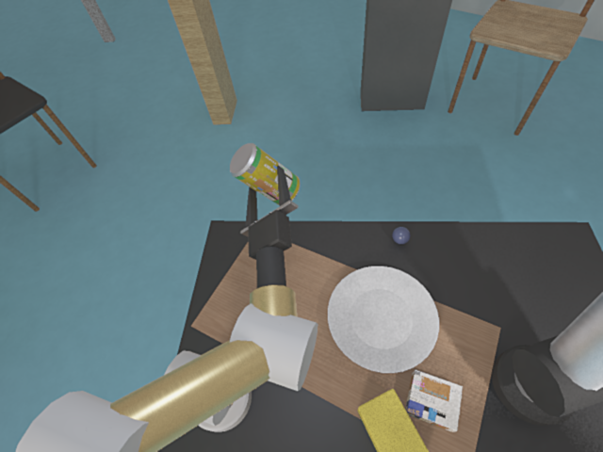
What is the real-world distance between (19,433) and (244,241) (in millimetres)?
1237

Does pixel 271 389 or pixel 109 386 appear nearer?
pixel 271 389

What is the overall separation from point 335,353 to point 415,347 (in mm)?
156

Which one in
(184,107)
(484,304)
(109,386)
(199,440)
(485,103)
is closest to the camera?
(199,440)

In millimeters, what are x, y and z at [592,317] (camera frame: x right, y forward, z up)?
(349, 412, -110)

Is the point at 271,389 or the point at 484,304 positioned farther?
the point at 484,304

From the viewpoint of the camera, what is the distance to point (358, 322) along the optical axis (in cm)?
71.3

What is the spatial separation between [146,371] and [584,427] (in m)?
1.362

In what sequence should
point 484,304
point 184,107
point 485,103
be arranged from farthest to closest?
1. point 184,107
2. point 485,103
3. point 484,304

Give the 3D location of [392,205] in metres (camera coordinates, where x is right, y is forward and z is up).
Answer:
(0.452, 1.709, 0.101)

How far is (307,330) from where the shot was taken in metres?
0.420

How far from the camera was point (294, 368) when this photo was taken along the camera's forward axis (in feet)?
1.312

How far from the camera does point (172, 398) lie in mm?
356

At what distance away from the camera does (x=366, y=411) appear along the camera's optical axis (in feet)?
1.934

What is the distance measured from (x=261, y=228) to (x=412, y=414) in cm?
42.0

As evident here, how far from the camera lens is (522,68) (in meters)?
2.232

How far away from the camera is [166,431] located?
34.7cm

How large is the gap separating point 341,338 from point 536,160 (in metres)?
1.693

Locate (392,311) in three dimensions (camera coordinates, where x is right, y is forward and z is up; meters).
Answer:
(0.191, 0.720, -0.179)

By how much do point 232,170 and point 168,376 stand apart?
0.335 metres

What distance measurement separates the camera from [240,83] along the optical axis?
2.399 metres

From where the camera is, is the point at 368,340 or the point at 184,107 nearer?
the point at 368,340

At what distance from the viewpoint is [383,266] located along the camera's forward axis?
78.5cm
